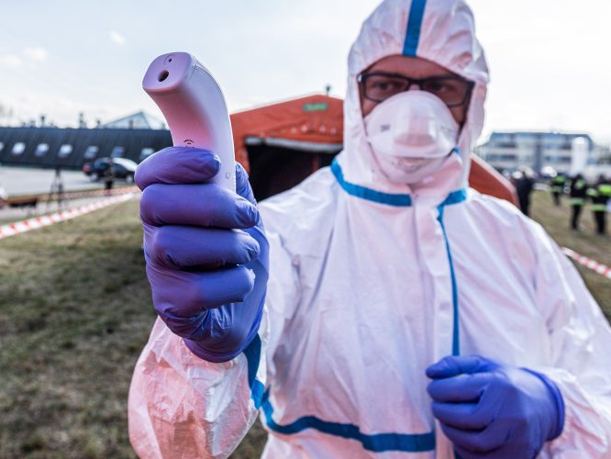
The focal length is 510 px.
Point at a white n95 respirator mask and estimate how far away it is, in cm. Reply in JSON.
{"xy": [411, 135], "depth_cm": 54.7}
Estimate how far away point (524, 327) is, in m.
0.527
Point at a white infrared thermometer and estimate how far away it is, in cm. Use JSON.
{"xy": [194, 108], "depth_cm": 34.9}
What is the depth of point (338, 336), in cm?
50.7
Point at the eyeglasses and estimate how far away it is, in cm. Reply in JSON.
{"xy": [404, 83], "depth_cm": 60.7}
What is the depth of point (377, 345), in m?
0.505
